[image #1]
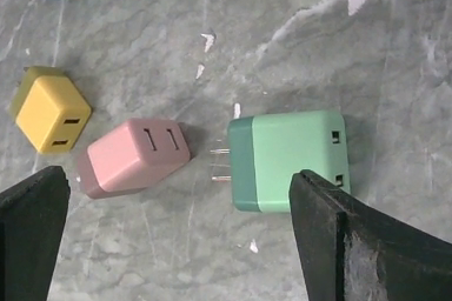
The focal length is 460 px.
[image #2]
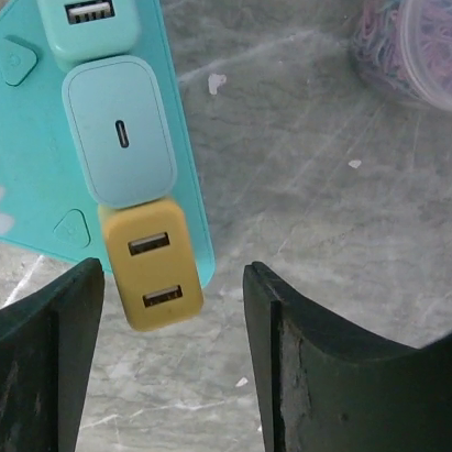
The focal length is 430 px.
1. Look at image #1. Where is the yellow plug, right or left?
Left.
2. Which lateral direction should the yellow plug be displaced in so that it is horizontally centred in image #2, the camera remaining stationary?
Right.
